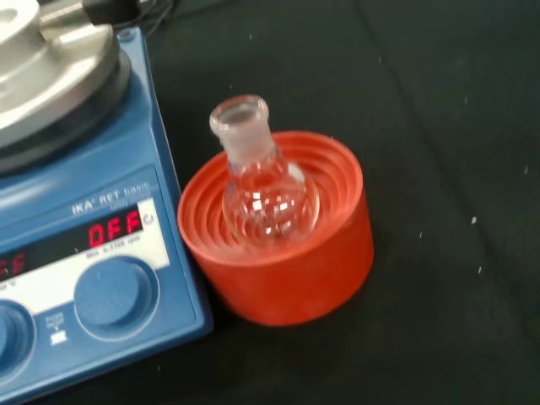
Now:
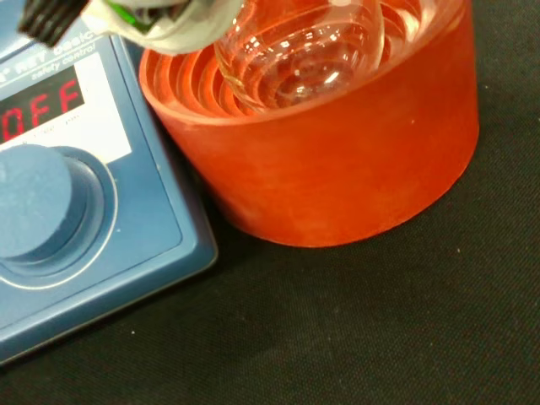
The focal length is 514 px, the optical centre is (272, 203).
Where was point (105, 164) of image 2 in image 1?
[154, 270]
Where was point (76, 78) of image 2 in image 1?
[138, 212]
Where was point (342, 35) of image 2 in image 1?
[295, 204]
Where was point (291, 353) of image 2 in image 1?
[251, 388]
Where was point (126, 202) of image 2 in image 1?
[165, 294]
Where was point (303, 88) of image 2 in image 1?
[270, 230]
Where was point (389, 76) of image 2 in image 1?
[311, 249]
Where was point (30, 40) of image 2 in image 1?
[109, 182]
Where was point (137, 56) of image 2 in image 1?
[175, 201]
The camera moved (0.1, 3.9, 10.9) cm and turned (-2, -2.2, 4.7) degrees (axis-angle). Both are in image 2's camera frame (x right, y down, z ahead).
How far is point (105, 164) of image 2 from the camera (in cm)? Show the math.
Match in image 1: (154, 270)
Lens distortion: small
Without the rotation = (154, 270) rotated by (2, 2.2, -4.7) degrees = (180, 260)
Shift in y = 260 - 164 = 96 px
Pixels from centre = 260 - 203 = 57 px
Depth = (focal length × move down - pixels from centre × move ahead) / shift = (514 × 3.9 - 57 × 10.9) / 96 = (2004.6 - 621.3) / 96 = 1383.3 / 96 = 14.4 cm
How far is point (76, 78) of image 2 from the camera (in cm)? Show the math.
Match in image 1: (138, 212)
Lens distortion: small
Without the rotation = (138, 212) rotated by (2, 2.2, -4.7) degrees = (159, 204)
Shift in y = 204 - 78 = 126 px
Pixels from centre = 204 - 203 = 1 px
Depth = (focal length × move down - pixels from centre × move ahead) / shift = (514 × 3.9 - 1 × 10.9) / 126 = (2004.6 - 10.9) / 126 = 1993.7 / 126 = 15.8 cm
